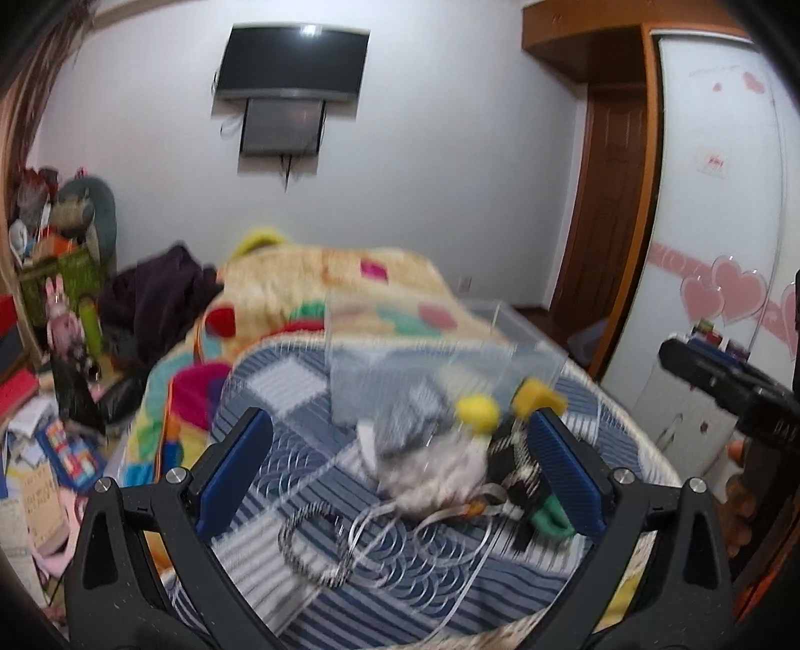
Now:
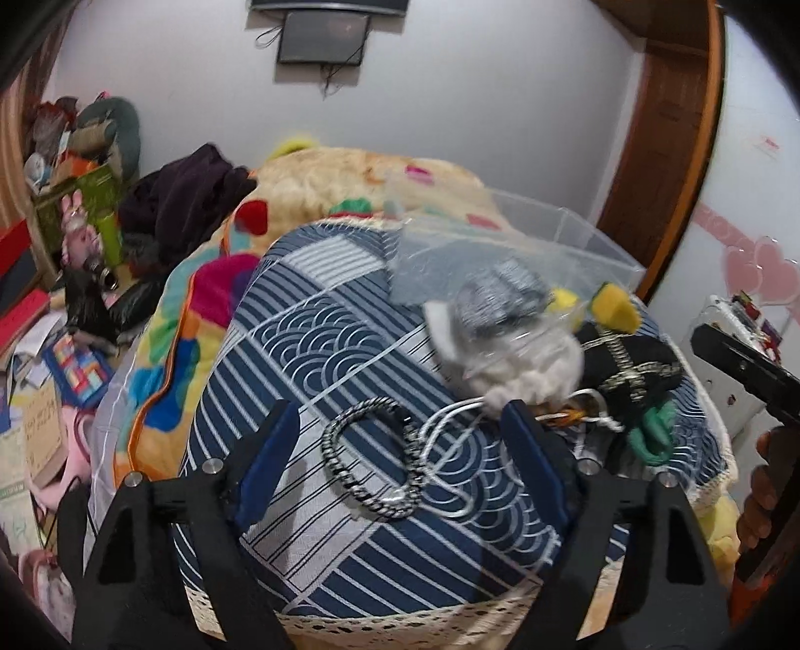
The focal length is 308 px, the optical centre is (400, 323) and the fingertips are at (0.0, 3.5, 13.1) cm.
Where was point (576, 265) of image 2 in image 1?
[498, 366]
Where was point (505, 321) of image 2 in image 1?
[409, 446]
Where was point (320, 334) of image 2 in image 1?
[276, 458]
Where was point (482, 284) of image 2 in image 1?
[395, 413]
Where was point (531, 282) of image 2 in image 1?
[435, 408]
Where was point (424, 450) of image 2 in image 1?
[353, 541]
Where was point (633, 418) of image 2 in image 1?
[533, 505]
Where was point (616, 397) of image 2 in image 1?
[516, 489]
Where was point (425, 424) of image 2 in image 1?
[353, 522]
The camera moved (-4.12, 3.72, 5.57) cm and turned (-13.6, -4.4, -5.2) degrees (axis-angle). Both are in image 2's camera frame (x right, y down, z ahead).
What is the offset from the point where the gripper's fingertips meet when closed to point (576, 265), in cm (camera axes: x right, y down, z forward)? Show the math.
Same point in image 1: (498, 366)
Lens distortion: too large to triangulate
Depth by eye ≈ 23.2 cm
Right of the camera ≈ 15.2 cm
Down from the camera ≈ -5.0 cm
From the fingertips = (right, down, depth) - fingertips = (15.2, -5.0, 23.2) - (0.0, 3.5, 13.1) = (15.2, -8.5, 10.1) cm
Between the fingers? no
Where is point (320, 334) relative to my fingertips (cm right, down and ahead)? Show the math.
Same point in image 1: (276, 458)
Lens distortion: too large to triangulate
Depth by eye ≈ 20.2 cm
Right of the camera ≈ -5.4 cm
Down from the camera ≈ 0.8 cm
From the fingertips = (right, down, depth) - fingertips = (-5.4, 0.8, 20.2) - (0.0, 3.5, 13.1) = (-5.4, -2.7, 7.1) cm
Between the fingers? no
